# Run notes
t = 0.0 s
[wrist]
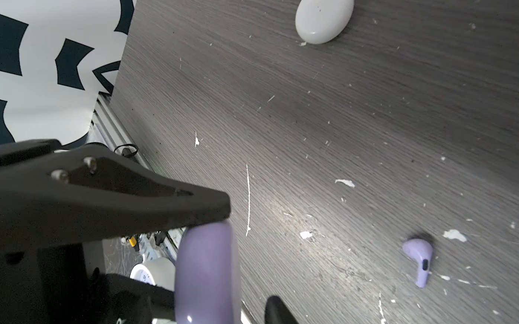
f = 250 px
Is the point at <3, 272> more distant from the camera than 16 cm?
No.
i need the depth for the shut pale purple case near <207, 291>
The camera is 7.9 cm from the shut pale purple case near <207, 291>.
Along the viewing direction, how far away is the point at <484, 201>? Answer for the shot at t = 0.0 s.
The point at <484, 201> sits about 19.3 cm away.
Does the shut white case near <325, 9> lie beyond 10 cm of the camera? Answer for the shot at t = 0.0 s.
Yes.
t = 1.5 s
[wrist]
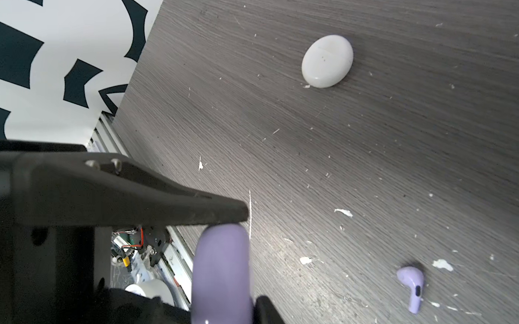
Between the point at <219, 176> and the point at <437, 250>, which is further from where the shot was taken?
The point at <219, 176> lies farther out.
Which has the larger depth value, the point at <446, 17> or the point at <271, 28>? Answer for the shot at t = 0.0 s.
The point at <271, 28>, it's more distant.
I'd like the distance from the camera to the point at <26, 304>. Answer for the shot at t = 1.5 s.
Estimated at 7.0 cm.
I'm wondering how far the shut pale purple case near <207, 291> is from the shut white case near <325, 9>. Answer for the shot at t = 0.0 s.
I get 23.7 cm.
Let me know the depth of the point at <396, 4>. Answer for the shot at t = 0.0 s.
It's about 22.4 cm away.
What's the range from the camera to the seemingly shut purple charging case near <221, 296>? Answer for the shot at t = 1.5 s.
8.1 cm, roughly.
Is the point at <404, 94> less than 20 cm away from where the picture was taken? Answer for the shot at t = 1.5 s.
No.
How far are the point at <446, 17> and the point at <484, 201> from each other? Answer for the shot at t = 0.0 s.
I'd say 12.0 cm.
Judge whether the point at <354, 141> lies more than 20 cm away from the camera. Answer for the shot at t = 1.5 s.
Yes.
